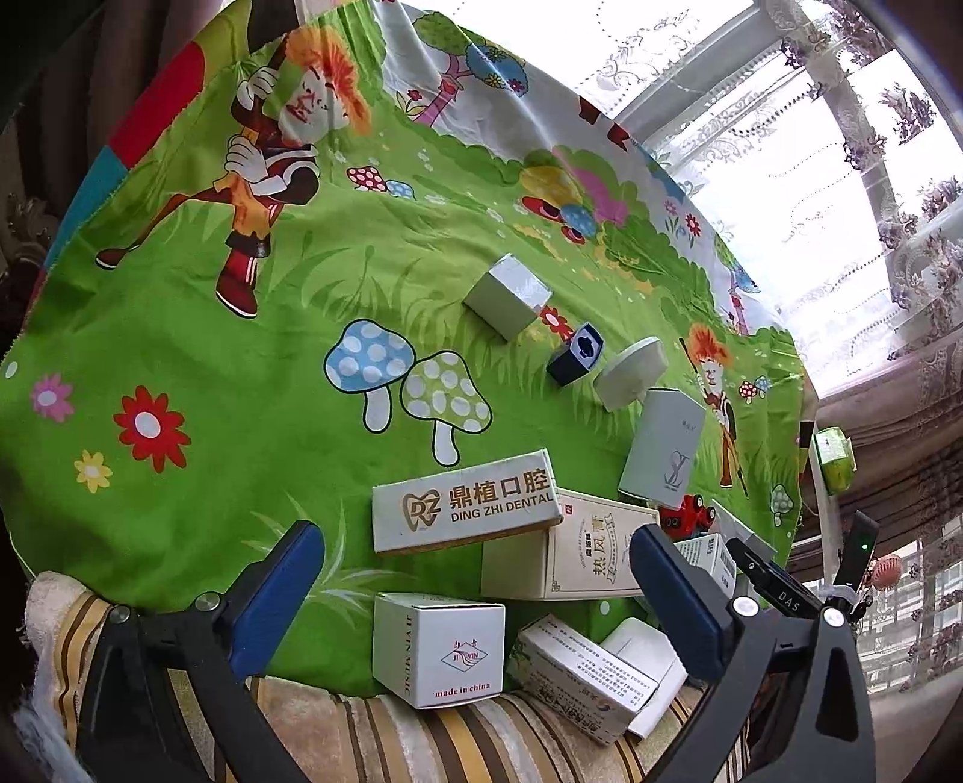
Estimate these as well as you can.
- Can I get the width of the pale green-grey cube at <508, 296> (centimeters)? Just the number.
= 4.4
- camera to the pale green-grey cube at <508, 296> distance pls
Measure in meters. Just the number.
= 0.230
